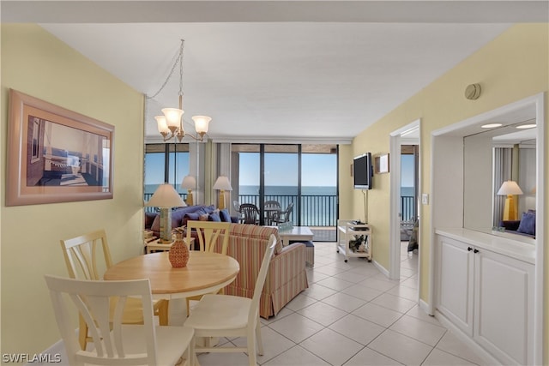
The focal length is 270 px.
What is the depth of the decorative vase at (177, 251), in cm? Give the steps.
Endpoints: (179, 229), (179, 268)
True size ≈ 27.5 cm
Size in pixels = 268 - 229 = 39 px
Distance from the camera = focal length * true size / size in pixels = 270 * 27.5 / 39 = 190.4 cm
